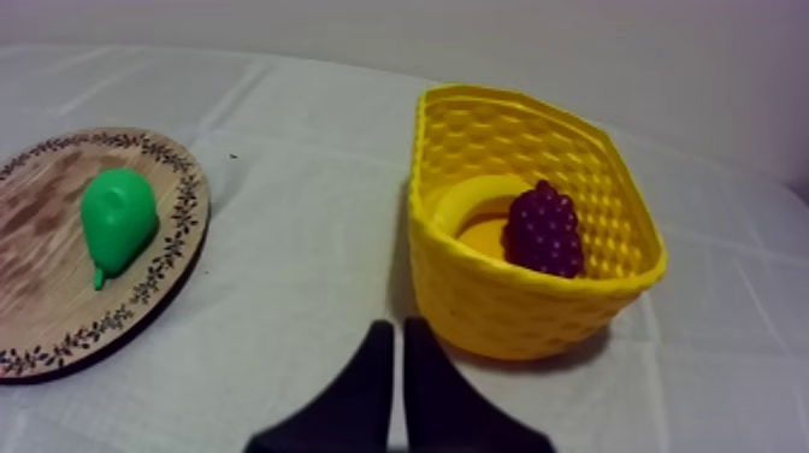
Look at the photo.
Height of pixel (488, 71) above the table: 1.1 inches
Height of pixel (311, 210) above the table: 0.0 inches
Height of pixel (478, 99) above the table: 3.7 inches
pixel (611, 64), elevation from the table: 3.4 inches
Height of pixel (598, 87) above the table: 1.9 inches
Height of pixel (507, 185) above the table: 1.4 inches
